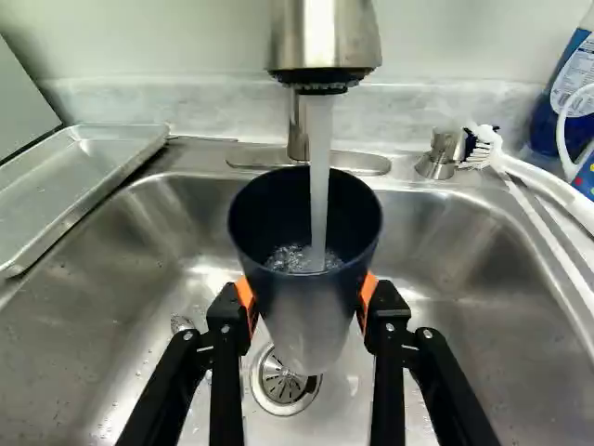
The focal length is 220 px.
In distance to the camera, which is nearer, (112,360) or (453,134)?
(453,134)

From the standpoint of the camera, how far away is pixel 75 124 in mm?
444

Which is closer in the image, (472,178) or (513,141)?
(472,178)

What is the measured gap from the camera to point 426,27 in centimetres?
29.8

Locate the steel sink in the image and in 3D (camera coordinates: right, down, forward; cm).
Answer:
(464, 280), at (24.0, 7.3, 33.3)

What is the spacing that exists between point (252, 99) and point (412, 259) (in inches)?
15.11

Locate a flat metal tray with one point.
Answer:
[88, 181]

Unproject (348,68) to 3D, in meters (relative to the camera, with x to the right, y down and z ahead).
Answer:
(0.017, -0.063, 0.085)

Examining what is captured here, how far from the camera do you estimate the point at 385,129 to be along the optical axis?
376 mm

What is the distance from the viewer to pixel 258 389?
336mm

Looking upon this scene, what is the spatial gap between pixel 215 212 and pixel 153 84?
245mm

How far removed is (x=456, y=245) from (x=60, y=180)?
633 millimetres

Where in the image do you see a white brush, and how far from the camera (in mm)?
(529,181), 290 mm

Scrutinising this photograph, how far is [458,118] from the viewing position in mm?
348

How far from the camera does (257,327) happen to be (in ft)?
1.295

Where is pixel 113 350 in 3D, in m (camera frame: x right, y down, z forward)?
(-0.288, 0.179, 0.327)

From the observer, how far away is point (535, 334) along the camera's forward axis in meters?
0.219

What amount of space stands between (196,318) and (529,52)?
0.666 metres

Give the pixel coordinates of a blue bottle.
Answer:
(566, 93)

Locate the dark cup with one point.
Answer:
(302, 321)

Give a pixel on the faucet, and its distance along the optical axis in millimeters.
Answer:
[325, 42], 84 millimeters

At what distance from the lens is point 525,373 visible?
0.222m
